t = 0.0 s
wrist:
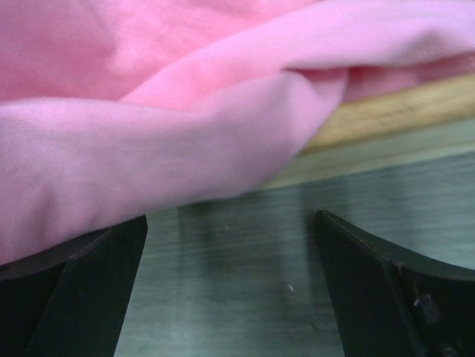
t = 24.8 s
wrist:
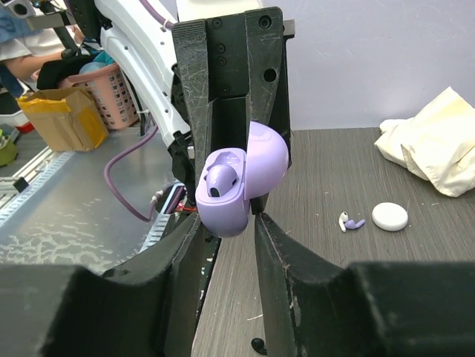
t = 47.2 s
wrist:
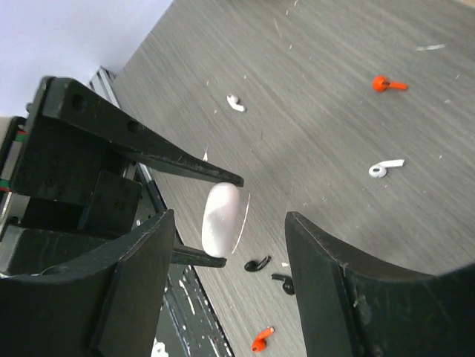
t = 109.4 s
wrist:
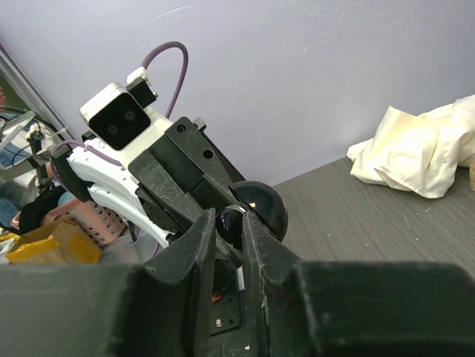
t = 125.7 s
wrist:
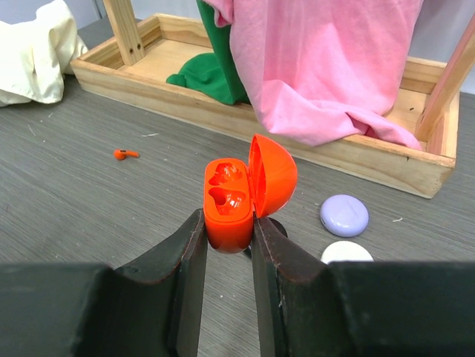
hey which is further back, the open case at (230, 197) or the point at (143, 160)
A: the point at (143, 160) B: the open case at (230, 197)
A: the point at (143, 160)

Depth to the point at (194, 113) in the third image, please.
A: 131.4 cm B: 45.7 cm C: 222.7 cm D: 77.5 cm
B: 45.7 cm

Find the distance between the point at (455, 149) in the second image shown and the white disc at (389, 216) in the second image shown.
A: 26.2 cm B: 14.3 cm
B: 14.3 cm

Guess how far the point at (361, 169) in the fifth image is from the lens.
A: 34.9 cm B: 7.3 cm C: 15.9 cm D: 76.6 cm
A: 34.9 cm

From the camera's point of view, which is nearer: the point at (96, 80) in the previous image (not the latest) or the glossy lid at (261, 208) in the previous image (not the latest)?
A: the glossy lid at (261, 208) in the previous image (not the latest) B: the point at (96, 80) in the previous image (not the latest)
A: the glossy lid at (261, 208) in the previous image (not the latest)

